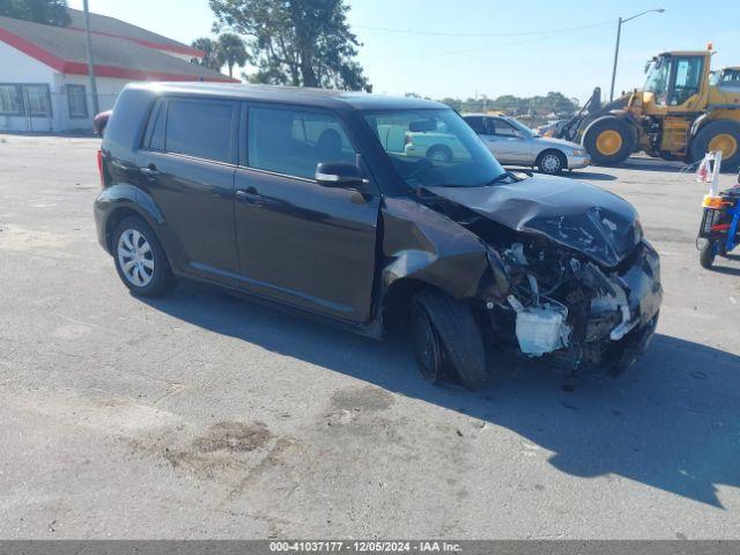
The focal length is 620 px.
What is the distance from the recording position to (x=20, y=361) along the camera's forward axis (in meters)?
4.49

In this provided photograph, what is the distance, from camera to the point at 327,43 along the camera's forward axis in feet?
146

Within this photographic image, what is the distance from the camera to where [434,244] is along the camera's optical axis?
3.88 meters

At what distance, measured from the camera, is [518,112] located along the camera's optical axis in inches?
2031

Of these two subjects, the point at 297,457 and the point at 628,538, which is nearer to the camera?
the point at 628,538

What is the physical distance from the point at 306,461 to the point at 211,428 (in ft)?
2.25

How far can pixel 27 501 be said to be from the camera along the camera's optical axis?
2.99m

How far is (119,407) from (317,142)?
2.28 meters

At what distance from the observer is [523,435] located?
366cm

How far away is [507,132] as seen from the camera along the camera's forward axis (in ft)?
54.2

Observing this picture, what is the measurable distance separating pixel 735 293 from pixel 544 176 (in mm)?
2673

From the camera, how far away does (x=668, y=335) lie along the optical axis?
5219mm

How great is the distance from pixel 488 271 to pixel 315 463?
1501 millimetres

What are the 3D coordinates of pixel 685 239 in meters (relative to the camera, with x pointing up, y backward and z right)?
(0.54, -8.87, 4.53)

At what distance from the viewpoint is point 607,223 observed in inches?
164

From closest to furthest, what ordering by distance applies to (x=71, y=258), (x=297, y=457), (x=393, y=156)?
(x=297, y=457), (x=393, y=156), (x=71, y=258)

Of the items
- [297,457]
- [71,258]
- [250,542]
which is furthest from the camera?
[71,258]

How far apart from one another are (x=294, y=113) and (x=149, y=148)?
1627mm

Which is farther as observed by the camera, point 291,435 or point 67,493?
point 291,435

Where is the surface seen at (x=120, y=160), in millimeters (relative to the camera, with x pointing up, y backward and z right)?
(1076, -5656, -2284)

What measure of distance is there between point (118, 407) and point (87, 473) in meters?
0.70

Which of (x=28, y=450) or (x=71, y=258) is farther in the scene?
(x=71, y=258)

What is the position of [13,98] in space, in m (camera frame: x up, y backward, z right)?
(9.98, -34.47, -19.93)
